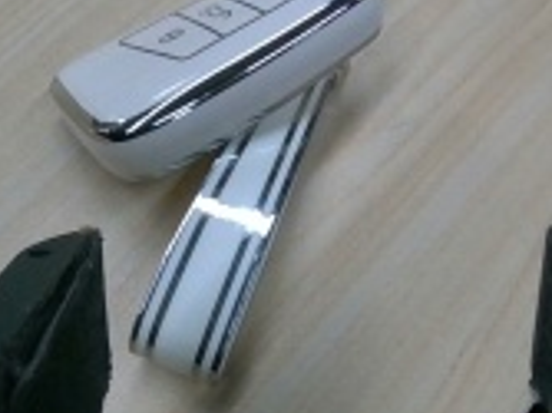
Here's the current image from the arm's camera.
Q1. What's the 3D distance the surface at column 104, row 180 to the white key fob located at column 219, row 67? Answer in a sentence.
A1. My estimate is 0.039 m.

Q2. Is there a striped strap in view?
A2. yes

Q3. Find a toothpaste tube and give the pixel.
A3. I can't see the toothpaste tube here.

Q4. What is the depth value of the surface at column 163, row 47? Answer in a sentence.
A4. It's roughly 0.144 m from the lens.

